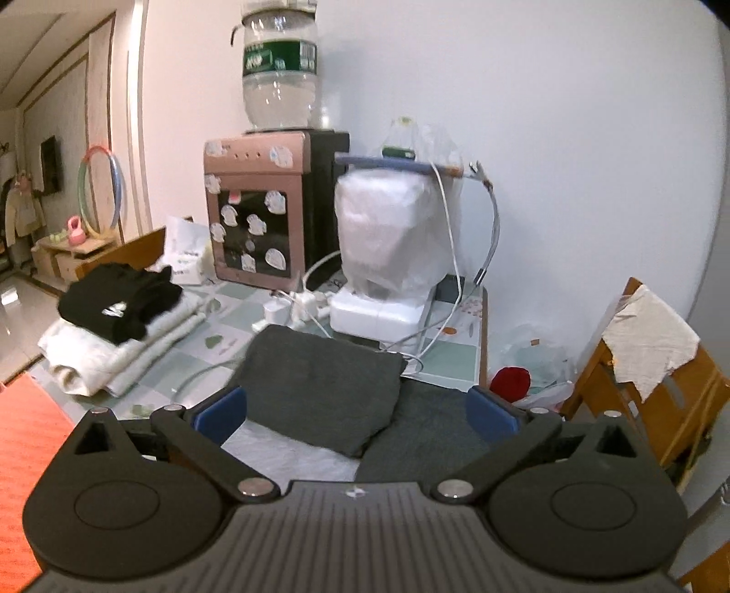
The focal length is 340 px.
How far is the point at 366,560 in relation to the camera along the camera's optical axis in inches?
1.52

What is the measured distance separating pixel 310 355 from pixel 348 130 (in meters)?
0.560

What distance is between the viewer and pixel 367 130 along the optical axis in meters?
0.689

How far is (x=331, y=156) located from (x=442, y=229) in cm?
30.5

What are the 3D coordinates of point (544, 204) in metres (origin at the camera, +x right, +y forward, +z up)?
(0.399, 0.624, 0.222)

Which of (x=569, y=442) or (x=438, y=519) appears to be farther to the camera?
(x=569, y=442)

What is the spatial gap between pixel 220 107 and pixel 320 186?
0.450m

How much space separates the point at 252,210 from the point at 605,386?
88.0 centimetres

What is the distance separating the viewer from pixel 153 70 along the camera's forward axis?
76.4 centimetres

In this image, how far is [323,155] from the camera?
63.7cm

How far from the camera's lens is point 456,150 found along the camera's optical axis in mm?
582

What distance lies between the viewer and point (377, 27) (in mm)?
562

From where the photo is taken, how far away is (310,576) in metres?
0.036

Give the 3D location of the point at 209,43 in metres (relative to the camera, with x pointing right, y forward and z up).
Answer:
(-0.417, 0.676, 0.752)

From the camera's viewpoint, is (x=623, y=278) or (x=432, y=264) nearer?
(x=432, y=264)

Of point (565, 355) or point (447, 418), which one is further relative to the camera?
point (565, 355)

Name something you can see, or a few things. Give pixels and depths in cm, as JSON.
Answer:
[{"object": "dark grey garment", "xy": [320, 388], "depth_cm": 34.0}]

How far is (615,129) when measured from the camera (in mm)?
483
